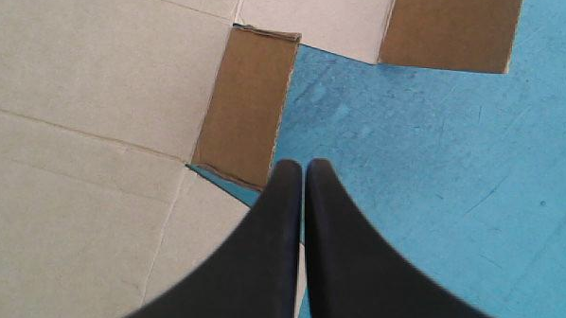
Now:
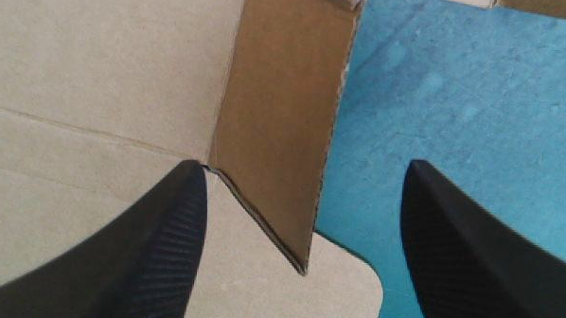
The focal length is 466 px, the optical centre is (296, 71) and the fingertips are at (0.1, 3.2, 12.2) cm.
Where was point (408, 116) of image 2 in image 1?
[327, 133]
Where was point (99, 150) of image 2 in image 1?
[112, 153]
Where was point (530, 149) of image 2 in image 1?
[403, 156]
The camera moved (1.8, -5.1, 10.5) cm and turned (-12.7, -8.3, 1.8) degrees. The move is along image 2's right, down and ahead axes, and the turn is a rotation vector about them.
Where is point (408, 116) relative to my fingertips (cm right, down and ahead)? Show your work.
In image 1: (327, 133)
Lens distortion: small
Without the rotation = (327, 133) rotated by (12.7, 8.3, -1.8) degrees = (396, 27)
Disparity in y = 27 - 116 = -89 px
Pixels from centre = 27 - 71 = -44 px
Depth = (focal length · move down - pixels from centre · move ahead) / disparity = (466 · (-5.1) - (-44) · 10.5) / (-89) = (-2376.6 - (-462)) / (-89) = -1914.6 / (-89) = 21.5 cm
Right of the camera = (x - centre x) · depth / focal length = (408 - 296) · 21.5 / 466 = 5.2 cm
Down from the camera = (y - centre y) · depth / focal length = (116 - 71) · 21.5 / 466 = 2.1 cm
From the fingertips = (right, down, depth) - fingertips = (5.2, 2.1, 21.5) - (0.1, 3.2, 12.2) = (5.1, -1.1, 9.3) cm
Between the fingers? no
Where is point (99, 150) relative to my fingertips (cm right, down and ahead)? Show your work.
In image 1: (112, 153)
Lens distortion: small
Without the rotation = (112, 153) rotated by (12.7, 8.3, -1.8) degrees = (189, 52)
Disparity in y = 52 - 150 = -98 px
Pixels from centre = 52 - 71 = -19 px
Depth = (focal length · move down - pixels from centre · move ahead) / disparity = (466 · (-5.1) - (-19) · 10.5) / (-98) = (-2376.6 - (-199.5)) / (-98) = -2177.1 / (-98) = 22.2 cm
Right of the camera = (x - centre x) · depth / focal length = (99 - 296) · 22.2 / 466 = -9.4 cm
Down from the camera = (y - centre y) · depth / focal length = (150 - 71) · 22.2 / 466 = 3.8 cm
From the fingertips = (right, down, depth) - fingertips = (-9.4, 3.8, 22.2) - (0.1, 3.2, 12.2) = (-9.5, 0.6, 10.0) cm
Between the fingers? no
